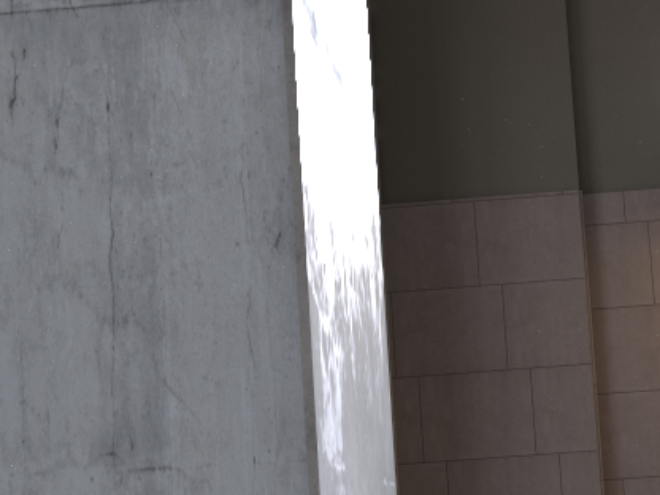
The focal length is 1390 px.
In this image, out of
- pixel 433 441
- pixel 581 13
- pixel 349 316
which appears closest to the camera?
pixel 349 316

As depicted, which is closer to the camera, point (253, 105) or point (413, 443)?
point (253, 105)

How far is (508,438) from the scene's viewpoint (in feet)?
25.8

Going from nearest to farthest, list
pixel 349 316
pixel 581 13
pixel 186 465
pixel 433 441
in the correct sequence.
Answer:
1. pixel 186 465
2. pixel 349 316
3. pixel 433 441
4. pixel 581 13

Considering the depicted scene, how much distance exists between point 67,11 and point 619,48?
24.8 feet

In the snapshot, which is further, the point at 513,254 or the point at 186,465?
the point at 513,254

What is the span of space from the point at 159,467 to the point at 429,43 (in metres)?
7.53

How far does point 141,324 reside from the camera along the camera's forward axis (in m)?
1.08

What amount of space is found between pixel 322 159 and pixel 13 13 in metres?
0.26

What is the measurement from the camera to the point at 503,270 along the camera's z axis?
8.07 m

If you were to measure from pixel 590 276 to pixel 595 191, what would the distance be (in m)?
0.52

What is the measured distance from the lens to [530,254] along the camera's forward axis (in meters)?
8.06

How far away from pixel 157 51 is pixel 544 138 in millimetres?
7235

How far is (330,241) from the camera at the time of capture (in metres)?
1.20

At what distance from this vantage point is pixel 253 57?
1102mm

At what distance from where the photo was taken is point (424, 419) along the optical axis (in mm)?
7968

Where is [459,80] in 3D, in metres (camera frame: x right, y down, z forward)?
(0.77, -0.98, 8.35)

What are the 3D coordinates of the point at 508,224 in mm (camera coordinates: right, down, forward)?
(1039, -136, 8121)

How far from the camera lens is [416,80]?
8396 millimetres

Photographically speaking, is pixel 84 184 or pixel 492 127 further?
pixel 492 127

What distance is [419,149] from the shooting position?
8308 mm

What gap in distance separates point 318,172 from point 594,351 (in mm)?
7050

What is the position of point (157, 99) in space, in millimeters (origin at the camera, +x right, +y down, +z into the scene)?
(-129, -111, 1108)
